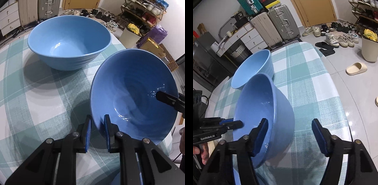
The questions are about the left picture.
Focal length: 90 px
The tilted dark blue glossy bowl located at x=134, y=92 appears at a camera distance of 17.7 centimetres.
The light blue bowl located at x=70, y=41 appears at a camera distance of 21.1 centimetres.
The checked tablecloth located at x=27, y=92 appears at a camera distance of 15.5 centimetres.
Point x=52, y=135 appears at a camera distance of 14.1 centimetres.
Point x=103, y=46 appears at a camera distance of 15.7 centimetres.
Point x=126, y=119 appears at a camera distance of 16.5 centimetres.
